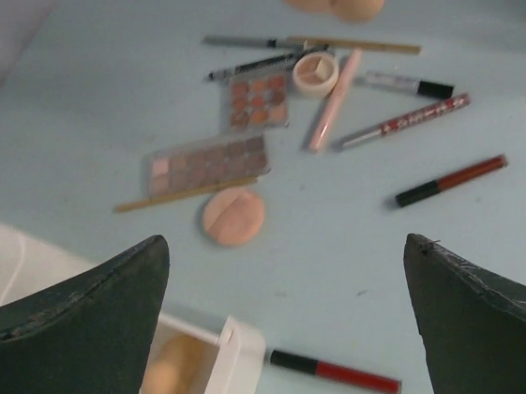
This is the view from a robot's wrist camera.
Is the tool tip left of the round compact @ column 316, row 69? Write 1 for yes and 0 for no.
1
How far is the makeup @ column 418, row 116 beyond where the jaws currently end, along the gripper axis? Reply in plain English.
The forward offset of the makeup @ column 418, row 116 from the gripper's fingertips along the tool axis is 9.0 inches.
Report the distance the round compact @ column 316, row 69 lies ahead of the fingertips along the gripper's heading. Reply in plain English.
Projected onto the approach axis, the distance from the fingertips to the round compact @ column 316, row 69 comes to 11.9 inches.
What is the lateral distance, with direction, from the gripper tips to the makeup @ column 418, row 116? Reply in plain English.
The horizontal offset in the image from the tool tip to the makeup @ column 418, row 116 is 5.1 inches to the right.
